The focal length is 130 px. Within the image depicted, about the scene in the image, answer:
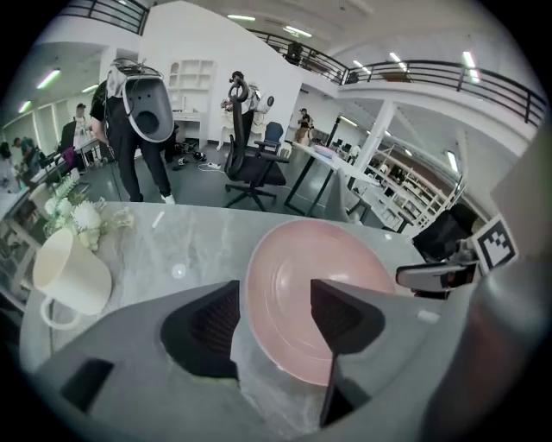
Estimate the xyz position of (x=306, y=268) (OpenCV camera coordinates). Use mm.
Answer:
(53, 93, 219)

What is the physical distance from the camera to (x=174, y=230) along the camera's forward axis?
0.650 ft

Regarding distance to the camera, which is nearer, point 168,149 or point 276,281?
point 276,281

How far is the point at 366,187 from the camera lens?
317.1 centimetres

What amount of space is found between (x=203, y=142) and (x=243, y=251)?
324.5 cm

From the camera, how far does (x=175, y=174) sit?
1.518 m

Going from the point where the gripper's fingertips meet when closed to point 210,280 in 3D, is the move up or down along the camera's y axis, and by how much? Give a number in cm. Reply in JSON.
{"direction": "down", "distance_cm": 3.8}

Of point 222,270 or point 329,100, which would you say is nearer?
point 222,270

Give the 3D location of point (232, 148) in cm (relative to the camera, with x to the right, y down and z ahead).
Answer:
(-38.6, -59.6, 102.2)

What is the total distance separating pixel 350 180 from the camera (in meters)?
1.184

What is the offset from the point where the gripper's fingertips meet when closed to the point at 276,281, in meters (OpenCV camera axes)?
(-0.009, 0.046, 0.075)

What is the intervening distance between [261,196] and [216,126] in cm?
231.2

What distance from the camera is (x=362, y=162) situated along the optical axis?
2709 mm

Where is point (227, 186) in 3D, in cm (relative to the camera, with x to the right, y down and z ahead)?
(-59.5, -35.6, 148.5)

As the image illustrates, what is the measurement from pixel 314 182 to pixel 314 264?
259.6 centimetres

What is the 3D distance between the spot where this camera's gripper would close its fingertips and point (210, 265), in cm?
13.0

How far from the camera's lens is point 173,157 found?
72.14 inches

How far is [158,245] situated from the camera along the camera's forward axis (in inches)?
6.61

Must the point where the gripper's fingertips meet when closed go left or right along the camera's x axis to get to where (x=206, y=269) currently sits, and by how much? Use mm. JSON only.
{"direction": "left", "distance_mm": 113}

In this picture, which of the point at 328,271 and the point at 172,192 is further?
the point at 172,192

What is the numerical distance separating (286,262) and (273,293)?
5.9cm

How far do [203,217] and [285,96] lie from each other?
3.452 m

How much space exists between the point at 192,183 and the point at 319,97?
567.7 centimetres

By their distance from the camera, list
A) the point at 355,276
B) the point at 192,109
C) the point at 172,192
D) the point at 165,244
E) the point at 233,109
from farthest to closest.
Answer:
the point at 192,109
the point at 172,192
the point at 233,109
the point at 355,276
the point at 165,244

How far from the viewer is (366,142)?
2.535m

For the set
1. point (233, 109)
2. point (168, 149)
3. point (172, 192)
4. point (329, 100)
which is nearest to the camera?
point (233, 109)

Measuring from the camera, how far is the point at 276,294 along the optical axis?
170 mm
